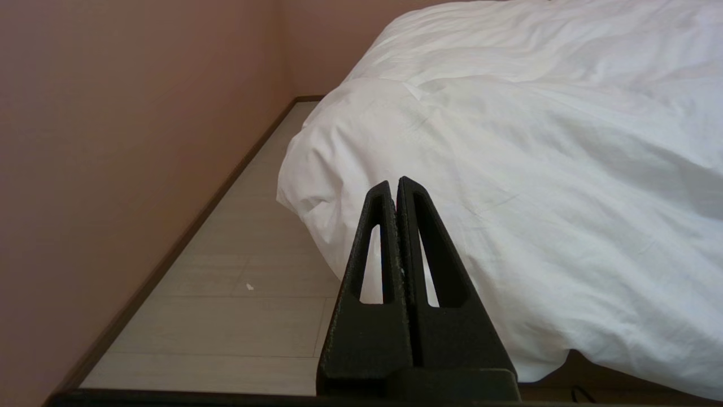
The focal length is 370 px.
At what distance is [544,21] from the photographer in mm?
886

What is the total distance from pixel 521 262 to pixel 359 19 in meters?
2.108

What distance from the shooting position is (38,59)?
86.8cm

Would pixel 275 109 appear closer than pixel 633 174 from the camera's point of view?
No

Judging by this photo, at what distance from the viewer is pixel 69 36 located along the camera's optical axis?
3.112ft

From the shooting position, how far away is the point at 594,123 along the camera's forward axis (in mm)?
427

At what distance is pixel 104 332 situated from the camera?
3.316 ft

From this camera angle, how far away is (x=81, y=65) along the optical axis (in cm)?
98.0

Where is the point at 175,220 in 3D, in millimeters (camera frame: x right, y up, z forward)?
(-670, -41, 1313)

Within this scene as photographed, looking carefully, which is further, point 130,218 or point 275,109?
point 275,109

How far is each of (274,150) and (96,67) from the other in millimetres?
828

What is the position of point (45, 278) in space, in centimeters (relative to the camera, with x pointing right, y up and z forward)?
(-75.2, -16.7, 86.2)

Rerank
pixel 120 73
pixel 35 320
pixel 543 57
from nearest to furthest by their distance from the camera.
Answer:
pixel 543 57
pixel 35 320
pixel 120 73

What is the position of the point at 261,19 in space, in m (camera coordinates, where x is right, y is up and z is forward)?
(-0.550, 1.033, 1.994)

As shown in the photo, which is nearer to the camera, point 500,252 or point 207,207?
point 500,252

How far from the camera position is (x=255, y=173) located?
5.222 ft

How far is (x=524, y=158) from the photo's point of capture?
422mm

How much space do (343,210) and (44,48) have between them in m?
0.961

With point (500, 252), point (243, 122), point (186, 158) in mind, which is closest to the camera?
point (500, 252)

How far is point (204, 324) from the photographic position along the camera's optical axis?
40.43 inches

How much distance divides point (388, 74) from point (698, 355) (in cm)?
56.6

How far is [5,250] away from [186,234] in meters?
0.553

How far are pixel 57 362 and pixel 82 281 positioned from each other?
0.646 ft
